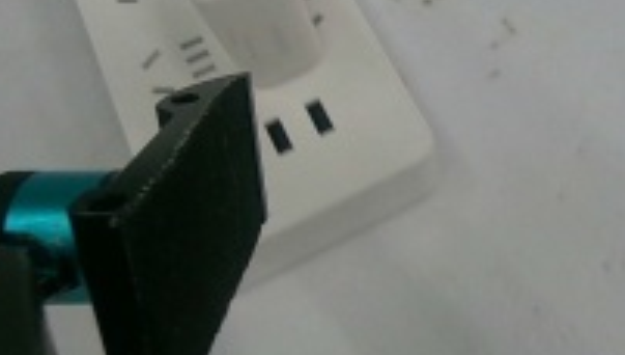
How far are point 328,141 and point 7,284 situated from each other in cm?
14.5

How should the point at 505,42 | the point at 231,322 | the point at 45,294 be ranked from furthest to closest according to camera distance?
1. the point at 505,42
2. the point at 231,322
3. the point at 45,294

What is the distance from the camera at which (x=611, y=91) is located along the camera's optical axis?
231 millimetres

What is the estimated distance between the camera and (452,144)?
0.773 ft

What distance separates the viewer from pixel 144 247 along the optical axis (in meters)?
0.080

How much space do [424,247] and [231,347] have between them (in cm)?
6.9

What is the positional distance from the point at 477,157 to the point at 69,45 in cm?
16.6

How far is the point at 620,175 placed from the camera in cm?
21.8

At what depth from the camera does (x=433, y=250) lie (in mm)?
223

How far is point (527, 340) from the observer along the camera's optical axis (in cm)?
20.5

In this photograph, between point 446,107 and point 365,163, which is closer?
point 365,163

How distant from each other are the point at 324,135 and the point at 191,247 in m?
0.126

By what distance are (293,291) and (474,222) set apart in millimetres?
63

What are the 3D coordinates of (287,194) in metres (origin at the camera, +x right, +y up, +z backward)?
(-0.006, -0.005, -0.208)

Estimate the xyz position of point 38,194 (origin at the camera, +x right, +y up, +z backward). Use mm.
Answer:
(-33, -2, -92)

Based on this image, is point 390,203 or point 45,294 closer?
point 45,294

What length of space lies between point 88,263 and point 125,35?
0.588ft

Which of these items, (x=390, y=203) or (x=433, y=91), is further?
(x=433, y=91)

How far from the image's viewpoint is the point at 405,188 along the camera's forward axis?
0.705 feet

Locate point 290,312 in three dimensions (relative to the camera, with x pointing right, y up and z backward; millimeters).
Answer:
(-6, -43, -224)

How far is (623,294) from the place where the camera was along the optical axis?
0.668ft

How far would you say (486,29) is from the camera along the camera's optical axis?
25.1 centimetres

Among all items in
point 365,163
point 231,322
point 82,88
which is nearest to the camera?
point 365,163
